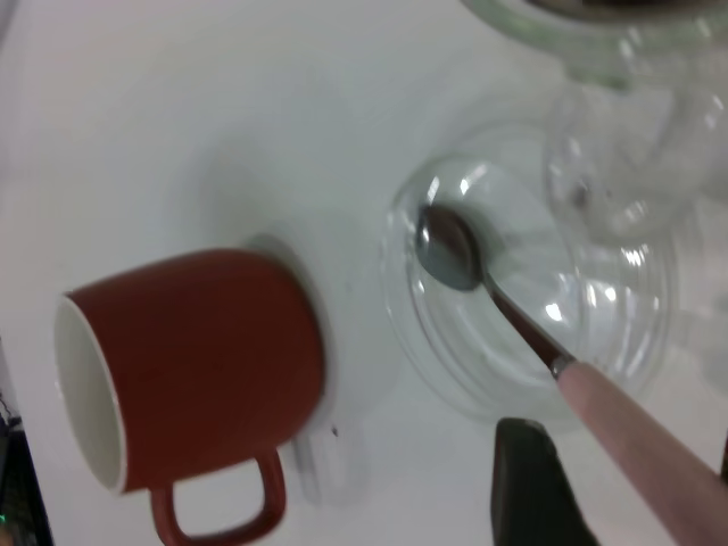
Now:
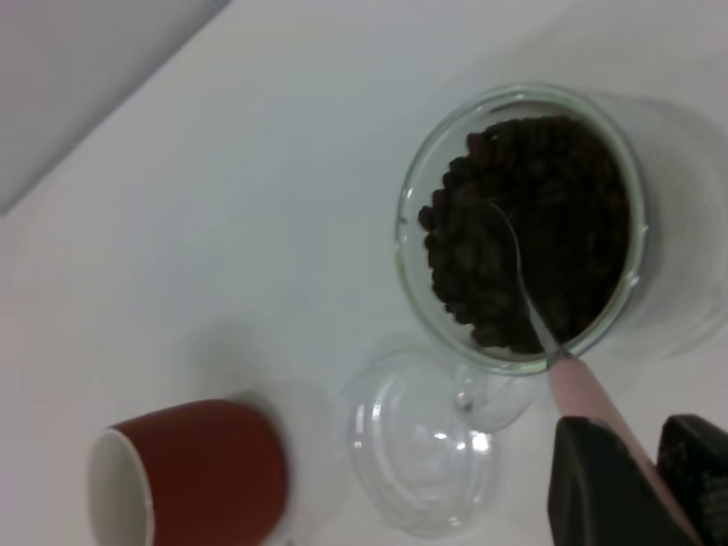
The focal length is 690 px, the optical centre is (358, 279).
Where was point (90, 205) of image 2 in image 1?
[57, 24]
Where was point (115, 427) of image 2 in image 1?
[69, 295]
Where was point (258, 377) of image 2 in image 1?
[275, 213]
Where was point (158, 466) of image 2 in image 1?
[122, 346]
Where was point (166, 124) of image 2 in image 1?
out of view
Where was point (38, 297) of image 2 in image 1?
[33, 157]
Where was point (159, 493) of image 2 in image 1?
[127, 384]
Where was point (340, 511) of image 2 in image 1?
[404, 388]
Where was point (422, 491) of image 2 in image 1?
[527, 354]
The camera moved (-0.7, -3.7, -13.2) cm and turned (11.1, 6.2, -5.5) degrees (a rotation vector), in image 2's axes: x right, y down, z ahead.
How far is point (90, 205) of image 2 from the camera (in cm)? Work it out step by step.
Match in image 1: (57, 24)
Lens distortion: small
With the camera's turn undone = (57, 24) rotated by (-11.1, -6.2, 5.5) degrees = (3, 128)
Parallax in x = 3 - 90 = -87 px
Pixels from centre = 3 - 358 = -355 px
Depth = (focal length * move right - pixels from centre * move ahead) / parallax = (690 * (-0.7) - (-355) * (-13.2)) / (-87) = (-483 - 4686) / (-87) = -5169 / (-87) = 59.4 cm
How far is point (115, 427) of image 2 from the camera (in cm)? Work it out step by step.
Match in image 1: (69, 295)
Lens distortion: small
With the camera's turn undone = (69, 295) rotated by (-11.1, -6.2, 5.5) degrees = (-37, 402)
Parallax in x = -37 - 115 = -152 px
Pixels from centre = -37 - 358 = -395 px
Depth = (focal length * move right - pixels from centre * move ahead) / parallax = (690 * (-0.7) - (-395) * (-13.2)) / (-152) = (-483 - 5214) / (-152) = -5697 / (-152) = 37.5 cm
